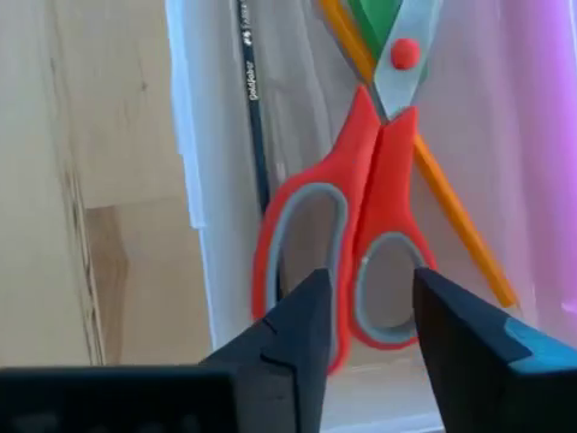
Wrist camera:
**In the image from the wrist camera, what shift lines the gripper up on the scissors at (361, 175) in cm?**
0.3 cm left, 2.4 cm up

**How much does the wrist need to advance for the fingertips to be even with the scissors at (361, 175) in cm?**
2.9 cm

